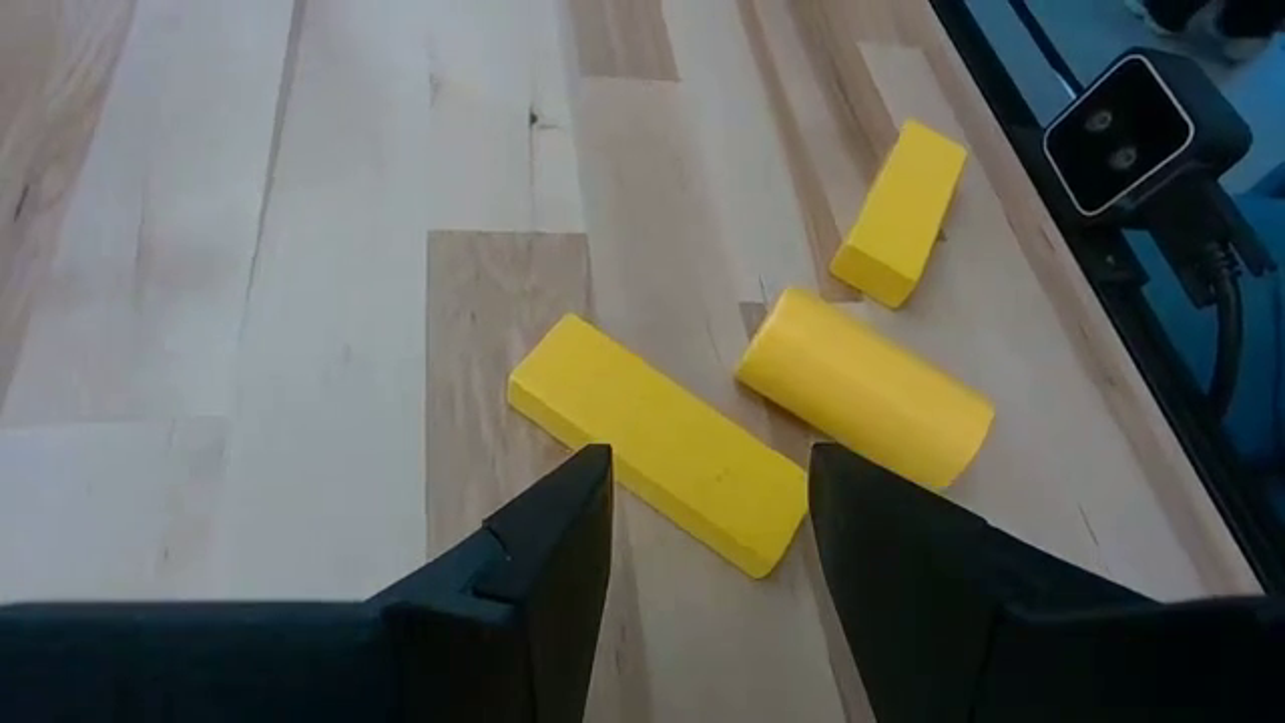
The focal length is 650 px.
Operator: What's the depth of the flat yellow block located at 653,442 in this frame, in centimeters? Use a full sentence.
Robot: The flat yellow block located at 653,442 sits 15.1 cm from the camera.
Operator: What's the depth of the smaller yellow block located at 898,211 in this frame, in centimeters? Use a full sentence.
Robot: The smaller yellow block located at 898,211 sits 21.1 cm from the camera.
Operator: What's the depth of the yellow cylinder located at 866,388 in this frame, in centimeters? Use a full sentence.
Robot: The yellow cylinder located at 866,388 sits 15.8 cm from the camera.
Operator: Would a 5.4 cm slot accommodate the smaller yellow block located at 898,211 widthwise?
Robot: yep
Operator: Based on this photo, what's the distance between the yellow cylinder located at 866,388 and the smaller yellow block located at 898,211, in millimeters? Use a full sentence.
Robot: The real-world distance between the yellow cylinder located at 866,388 and the smaller yellow block located at 898,211 is approximately 81 mm.
